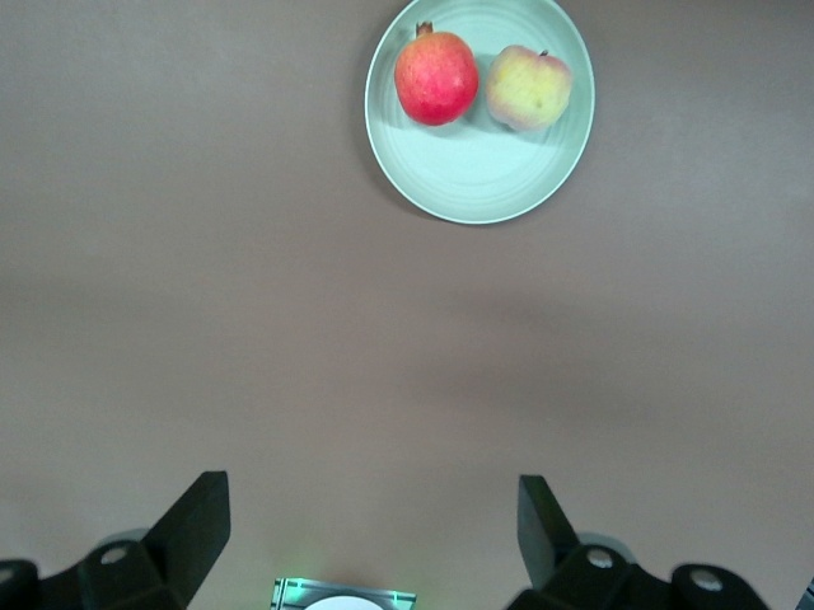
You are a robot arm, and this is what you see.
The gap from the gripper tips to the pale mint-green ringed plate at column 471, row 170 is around 40.8 cm.
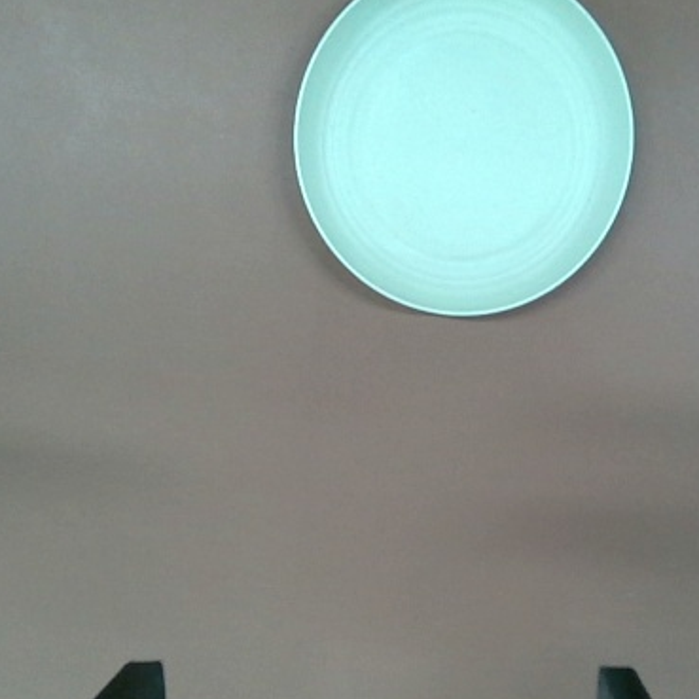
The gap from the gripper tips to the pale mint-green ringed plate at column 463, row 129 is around 42.1 cm.
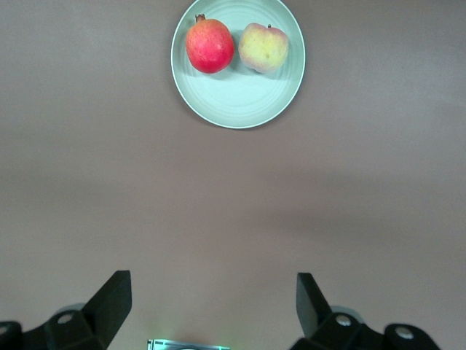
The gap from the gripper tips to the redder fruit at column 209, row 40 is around 37.0 cm.
